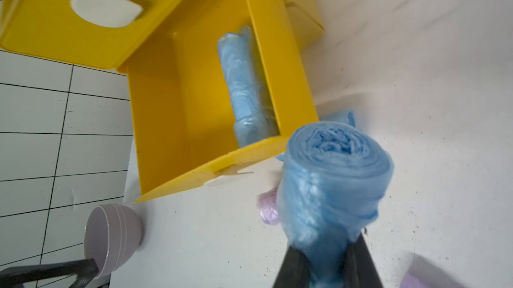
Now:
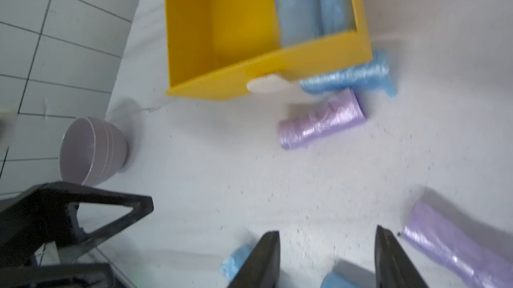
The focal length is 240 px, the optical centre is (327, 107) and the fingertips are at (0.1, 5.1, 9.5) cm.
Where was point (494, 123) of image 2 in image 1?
[474, 173]
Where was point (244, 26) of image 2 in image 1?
[210, 110]
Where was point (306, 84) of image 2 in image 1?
[277, 156]
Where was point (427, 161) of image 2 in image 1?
[411, 224]
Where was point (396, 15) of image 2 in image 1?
[357, 68]
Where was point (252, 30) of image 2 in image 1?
[217, 114]
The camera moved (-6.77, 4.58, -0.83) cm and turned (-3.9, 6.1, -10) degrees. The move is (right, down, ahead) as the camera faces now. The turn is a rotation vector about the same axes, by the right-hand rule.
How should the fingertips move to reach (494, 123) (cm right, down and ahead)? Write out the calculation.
In image 1: (474, 173)
Lens distortion: small
Corrected for the turn = (474, 173) rotated by (3.9, -6.1, 10) degrees = (428, 173)
Shift in x = 428 - 494 = -66 px
Pixels from centre = 428 - 327 = 101 px
Depth = (focal length * move right - pixels from centre * move ahead) / shift = (240 * (-6.77) - 101 * (-0.83)) / (-66) = (-1624.8 - (-83.83)) / (-66) = -1540.97 / (-66) = 23.3 cm
Right of the camera ≈ 16.3 cm
Down from the camera ≈ 1.4 cm
From the fingertips = (right, down, depth) - fingertips = (16.3, 1.4, 23.3) - (0.1, 5.1, 9.5) = (16.2, -3.7, 13.8) cm
Between the fingers? no
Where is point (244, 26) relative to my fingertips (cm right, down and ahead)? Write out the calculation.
In image 1: (210, 110)
Lens distortion: small
Corrected for the turn = (210, 110) rotated by (3.9, -6.1, 10) degrees = (179, 69)
Shift in x = 179 - 244 = -65 px
Pixels from centre = 179 - 327 = -148 px
Depth = (focal length * move right - pixels from centre * move ahead) / shift = (240 * (-6.77) - (-148) * (-0.83)) / (-65) = (-1624.8 - 122.84) / (-65) = -1747.64 / (-65) = 26.9 cm
Right of the camera ≈ -9.3 cm
Down from the camera ≈ -8.5 cm
From the fingertips = (right, down, depth) - fingertips = (-9.3, -8.5, 26.9) - (0.1, 5.1, 9.5) = (-9.4, -13.6, 17.4) cm
Between the fingers? no
